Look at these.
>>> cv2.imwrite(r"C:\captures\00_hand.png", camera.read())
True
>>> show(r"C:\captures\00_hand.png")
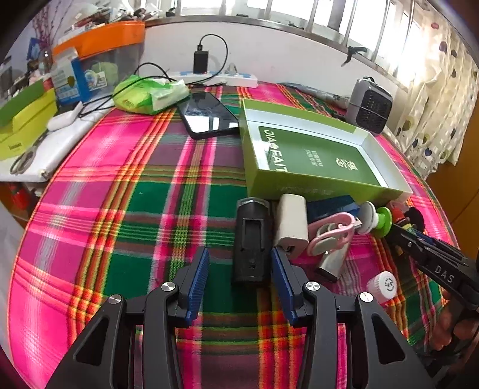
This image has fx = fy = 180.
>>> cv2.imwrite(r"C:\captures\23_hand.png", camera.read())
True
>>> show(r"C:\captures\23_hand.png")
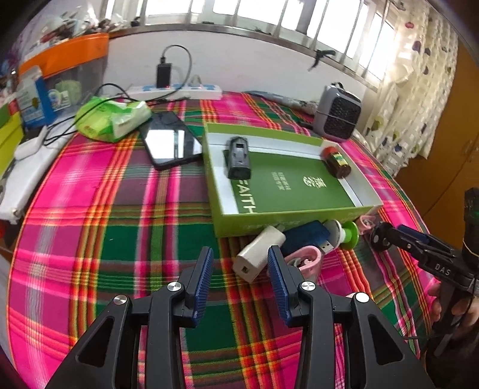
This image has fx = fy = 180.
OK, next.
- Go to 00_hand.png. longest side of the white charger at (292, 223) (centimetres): 4.8
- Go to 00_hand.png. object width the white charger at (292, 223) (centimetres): 2.2
